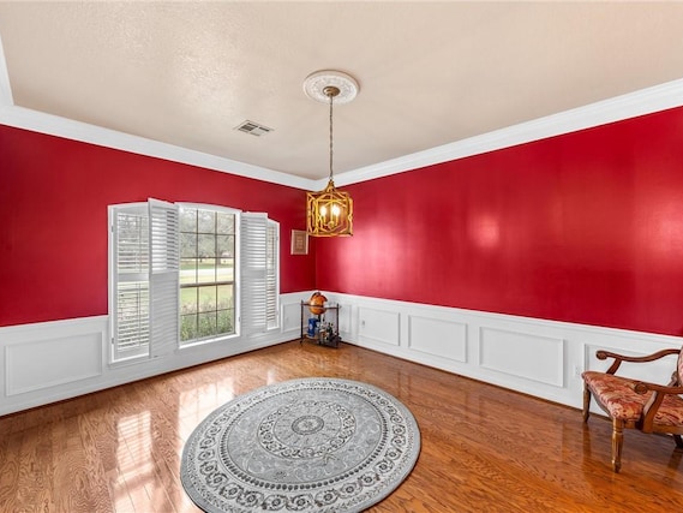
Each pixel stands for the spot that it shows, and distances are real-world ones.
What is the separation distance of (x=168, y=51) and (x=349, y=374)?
3695mm

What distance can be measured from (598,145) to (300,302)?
185 inches

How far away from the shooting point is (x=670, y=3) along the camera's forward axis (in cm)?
169

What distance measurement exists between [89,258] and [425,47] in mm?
3965

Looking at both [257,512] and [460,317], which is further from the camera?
[460,317]

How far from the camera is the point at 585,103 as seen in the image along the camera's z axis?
2836mm

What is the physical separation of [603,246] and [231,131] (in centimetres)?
411

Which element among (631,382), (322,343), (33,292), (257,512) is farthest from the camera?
(322,343)

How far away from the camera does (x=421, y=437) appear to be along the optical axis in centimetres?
260

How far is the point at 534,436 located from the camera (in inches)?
101

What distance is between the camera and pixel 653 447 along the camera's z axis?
2371mm

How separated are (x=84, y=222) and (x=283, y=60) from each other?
2916 mm

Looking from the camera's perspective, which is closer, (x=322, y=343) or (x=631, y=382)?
(x=631, y=382)

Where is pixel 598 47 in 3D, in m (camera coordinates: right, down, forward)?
(1.78, -1.44, 2.06)

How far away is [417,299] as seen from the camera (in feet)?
14.7

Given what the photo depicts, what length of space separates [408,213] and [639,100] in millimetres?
2644

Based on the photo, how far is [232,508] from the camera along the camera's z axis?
6.30 ft

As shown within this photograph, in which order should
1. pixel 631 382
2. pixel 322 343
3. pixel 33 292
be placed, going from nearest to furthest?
1. pixel 631 382
2. pixel 33 292
3. pixel 322 343

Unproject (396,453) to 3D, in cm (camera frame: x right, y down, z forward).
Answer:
(44, 153, 239)

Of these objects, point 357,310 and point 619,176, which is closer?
point 619,176

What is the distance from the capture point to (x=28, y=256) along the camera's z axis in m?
3.23

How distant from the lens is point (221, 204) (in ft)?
15.4

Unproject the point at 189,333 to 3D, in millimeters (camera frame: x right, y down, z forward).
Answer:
(-2157, 1093, 4526)
